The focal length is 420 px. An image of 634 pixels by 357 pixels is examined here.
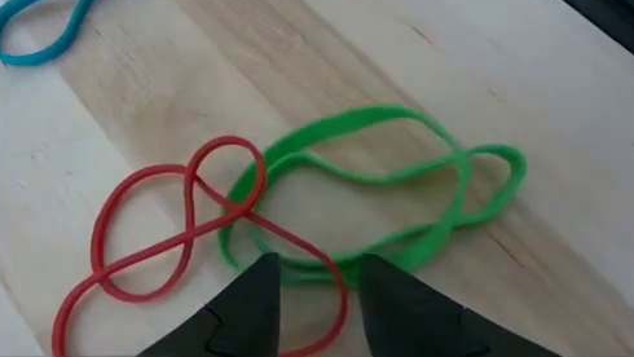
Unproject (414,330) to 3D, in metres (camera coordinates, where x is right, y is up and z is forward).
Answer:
(0.017, -0.026, 0.072)

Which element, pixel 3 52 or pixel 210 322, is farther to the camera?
pixel 3 52

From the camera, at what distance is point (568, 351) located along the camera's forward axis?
10.6 cm

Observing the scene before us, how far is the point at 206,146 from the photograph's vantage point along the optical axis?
0.119m

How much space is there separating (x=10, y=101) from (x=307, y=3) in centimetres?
9.7

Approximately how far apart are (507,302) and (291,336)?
0.183 ft

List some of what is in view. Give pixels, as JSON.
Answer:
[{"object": "tangled red band", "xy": [163, 242]}]

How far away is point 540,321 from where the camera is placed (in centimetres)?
10.8

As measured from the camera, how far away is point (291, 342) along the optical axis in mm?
103

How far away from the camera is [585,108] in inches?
5.06

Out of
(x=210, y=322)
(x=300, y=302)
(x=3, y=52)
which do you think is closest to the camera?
(x=210, y=322)

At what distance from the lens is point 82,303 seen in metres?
0.103

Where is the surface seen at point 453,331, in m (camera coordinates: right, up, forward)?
(0.021, -0.024, 0.066)

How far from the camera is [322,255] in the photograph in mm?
108

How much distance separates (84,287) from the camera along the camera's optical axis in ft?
0.339

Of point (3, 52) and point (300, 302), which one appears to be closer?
point (300, 302)

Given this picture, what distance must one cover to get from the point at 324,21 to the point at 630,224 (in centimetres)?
10.4

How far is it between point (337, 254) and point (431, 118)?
0.049 m
